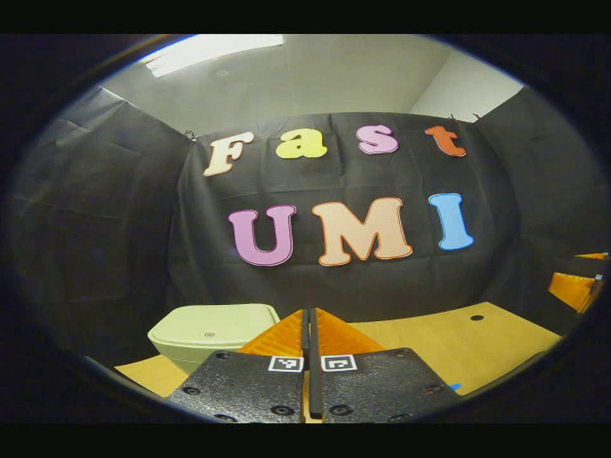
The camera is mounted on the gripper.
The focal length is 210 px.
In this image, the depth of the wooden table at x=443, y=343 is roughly 17 inches.
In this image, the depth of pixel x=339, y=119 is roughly 38 inches.
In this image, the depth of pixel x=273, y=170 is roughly 35 inches.
